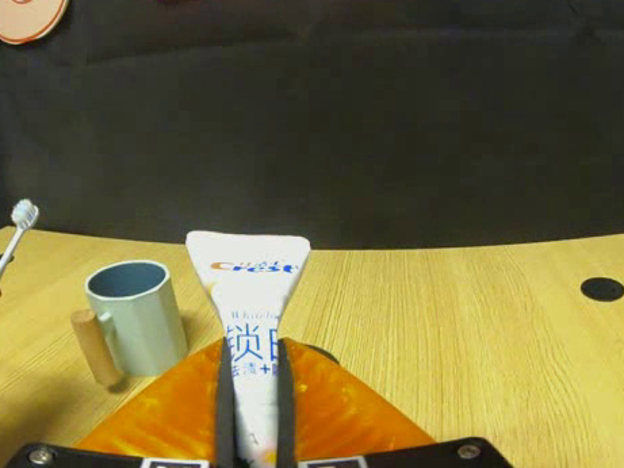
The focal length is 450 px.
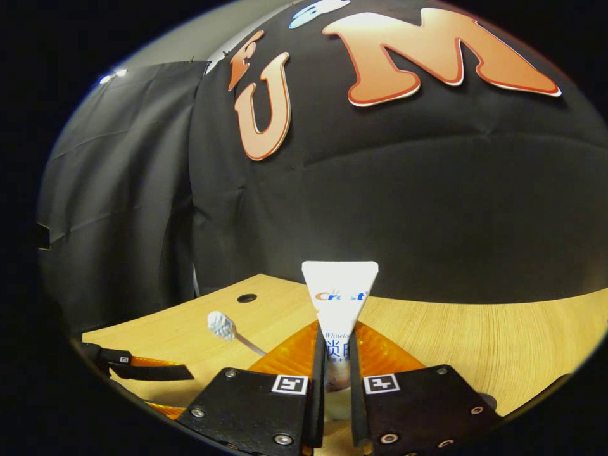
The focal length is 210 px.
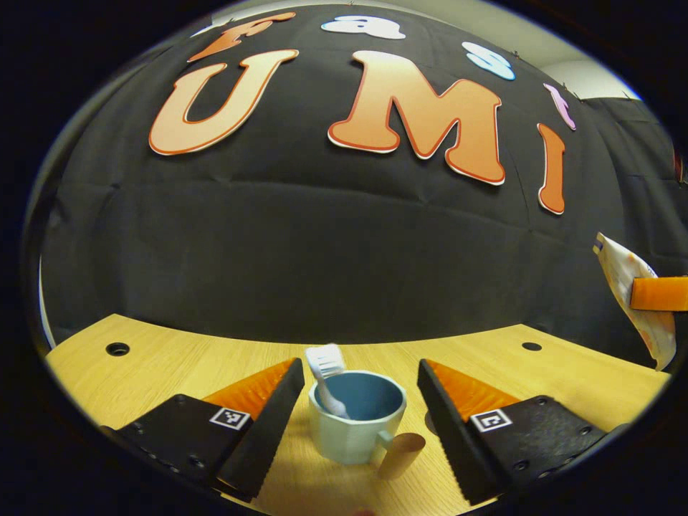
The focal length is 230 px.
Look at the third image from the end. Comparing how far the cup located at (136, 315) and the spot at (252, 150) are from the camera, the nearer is the cup located at (136, 315).
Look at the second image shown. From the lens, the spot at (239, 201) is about 615 mm away.
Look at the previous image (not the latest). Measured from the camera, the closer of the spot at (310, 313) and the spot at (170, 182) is the spot at (310, 313).
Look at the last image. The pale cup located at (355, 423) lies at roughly 120 mm from the camera.
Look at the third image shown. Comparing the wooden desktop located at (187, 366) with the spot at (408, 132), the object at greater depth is the spot at (408, 132).
